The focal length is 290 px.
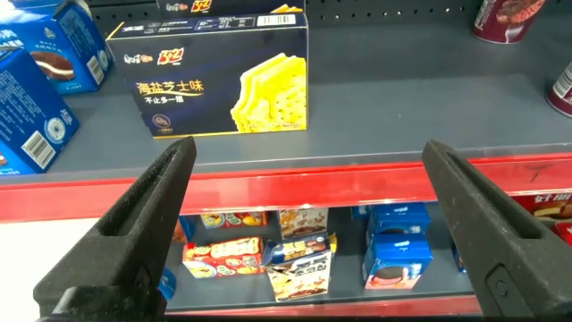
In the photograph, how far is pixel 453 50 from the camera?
0.399 m

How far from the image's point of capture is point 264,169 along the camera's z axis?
0.277m

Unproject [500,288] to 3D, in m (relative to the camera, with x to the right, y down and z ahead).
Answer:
(0.057, 0.034, 0.077)

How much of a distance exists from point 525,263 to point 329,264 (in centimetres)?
46.4

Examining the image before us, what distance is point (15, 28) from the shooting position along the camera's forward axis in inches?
12.28

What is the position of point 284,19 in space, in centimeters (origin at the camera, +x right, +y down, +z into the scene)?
(-0.1, -11.7, 24.0)

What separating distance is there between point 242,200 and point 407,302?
47.2 centimetres

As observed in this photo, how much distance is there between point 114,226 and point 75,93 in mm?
372

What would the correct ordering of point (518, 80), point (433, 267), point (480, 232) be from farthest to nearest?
point (433, 267), point (518, 80), point (480, 232)

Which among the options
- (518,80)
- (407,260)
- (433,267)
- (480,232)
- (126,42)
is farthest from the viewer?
(433,267)

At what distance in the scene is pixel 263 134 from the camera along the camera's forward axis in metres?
0.299

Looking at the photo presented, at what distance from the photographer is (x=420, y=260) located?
19.84 inches

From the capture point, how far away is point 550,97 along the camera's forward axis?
1.021 feet

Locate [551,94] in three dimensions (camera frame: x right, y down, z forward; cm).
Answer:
(28.1, -7.1, 30.8)

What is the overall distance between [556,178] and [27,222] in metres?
0.524

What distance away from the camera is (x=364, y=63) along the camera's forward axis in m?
0.385

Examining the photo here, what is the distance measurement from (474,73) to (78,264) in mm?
425

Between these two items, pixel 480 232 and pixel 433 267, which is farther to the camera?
pixel 433 267

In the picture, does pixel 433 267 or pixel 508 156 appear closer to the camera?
pixel 508 156

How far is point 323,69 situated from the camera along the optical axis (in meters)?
0.380

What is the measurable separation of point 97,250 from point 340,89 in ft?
1.032

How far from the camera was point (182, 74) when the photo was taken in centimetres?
25.3

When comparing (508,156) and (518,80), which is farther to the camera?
(518,80)
